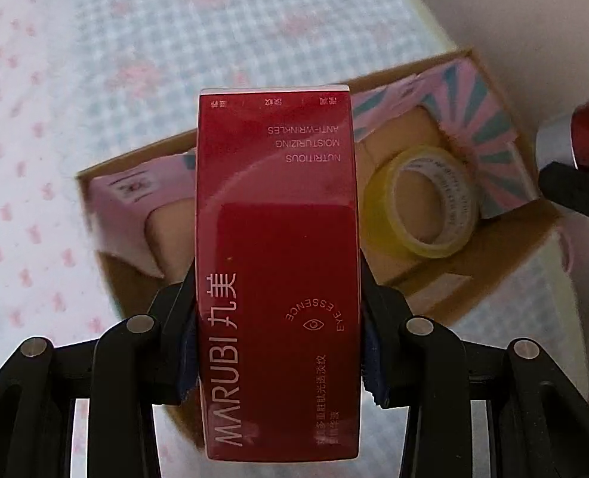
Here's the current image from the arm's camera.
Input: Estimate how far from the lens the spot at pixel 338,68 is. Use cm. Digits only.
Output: 30.5
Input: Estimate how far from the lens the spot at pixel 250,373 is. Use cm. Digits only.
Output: 8.9
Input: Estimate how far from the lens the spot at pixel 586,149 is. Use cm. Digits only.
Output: 11.2
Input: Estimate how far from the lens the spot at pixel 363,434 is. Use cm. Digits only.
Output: 26.9
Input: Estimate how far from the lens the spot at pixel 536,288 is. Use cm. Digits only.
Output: 31.9
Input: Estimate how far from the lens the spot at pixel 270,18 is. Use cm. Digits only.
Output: 29.9
